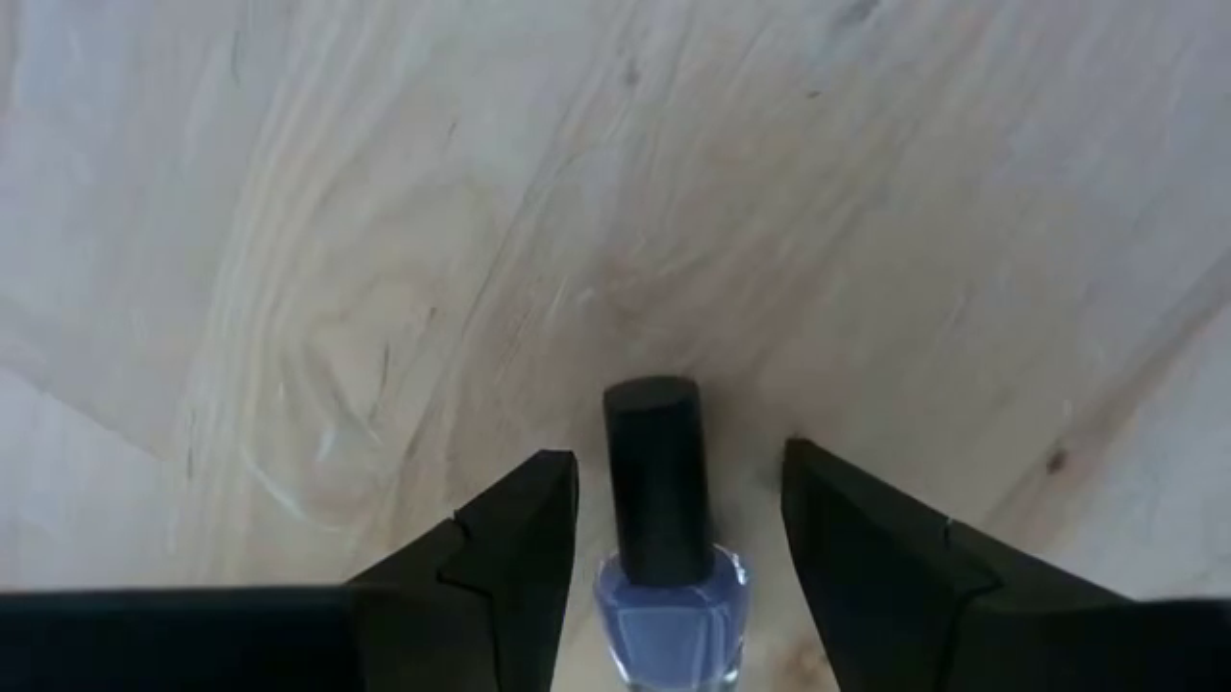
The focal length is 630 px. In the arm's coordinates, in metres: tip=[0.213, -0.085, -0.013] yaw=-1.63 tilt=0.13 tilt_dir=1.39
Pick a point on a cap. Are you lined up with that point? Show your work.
Cap: pixel (651, 404)
Going straight down, the gripper lands at: (678, 462)
Offset right in the picture ≈ -0.005 m
Offset up in the picture ≈ 0.014 m
Picture right, in the arm's axes = (cos(yaw), sin(yaw)) = (cos(-1.63), sin(-1.63)) = (-0.059, -0.998)
Picture up, in the arm's axes = (-sin(yaw), cos(yaw)) = (0.998, -0.059)
Move = offset right × picture right + offset up × picture up = -0.005 × (-0.059, -0.998) + 0.014 × (0.998, -0.059) = (0.014, 0.004) m
Target = tip + move = (0.213, -0.085) + (0.014, 0.004) = (0.227, -0.081) m
Length of the move = √(0.014² + 0.004²) = 0.015 m
Lined up (within 0.02 m)? 0.015 < 0.02, so yes
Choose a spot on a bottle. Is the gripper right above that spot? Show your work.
Bottle: pixel (674, 579)
Going straight down, the gripper lands at: (678, 462)
Offset right in the picture ≈ 0.000 m
Offset up in the picture ≈ -0.017 m
Picture right, in the arm's axes = (cos(yaw), sin(yaw)) = (cos(-1.63), sin(-1.63)) = (-0.059, -0.998)
Picture up, in the arm's axes = (-sin(yaw), cos(yaw)) = (0.998, -0.059)
Move = offset right × picture right + offset up × picture up = 0.000 × (-0.059, -0.998) + (-0.017) × (0.998, -0.059) = (-0.017, 0.001) m
Target = tip + move = (0.213, -0.085) + (-0.017, 0.001) = (0.196, -0.084) m
Length of the move = √((-0.017)² + 0.001²) = 0.017 m
Lined up (within 0.02 m)? 0.017 < 0.02, so yes
